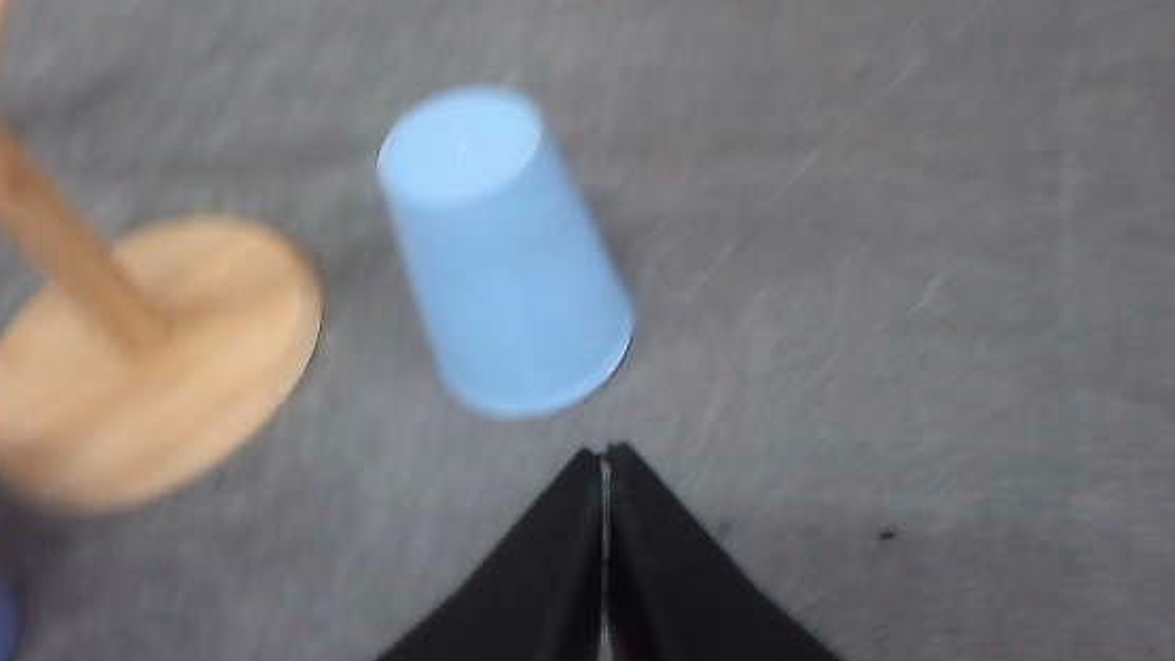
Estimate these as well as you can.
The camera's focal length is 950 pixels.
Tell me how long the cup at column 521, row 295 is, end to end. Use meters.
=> Roughly 0.126 m at its longest.
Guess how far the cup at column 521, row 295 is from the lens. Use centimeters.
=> Approximately 33.3 cm.
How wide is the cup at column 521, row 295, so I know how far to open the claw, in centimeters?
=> Just about 6.8 cm.
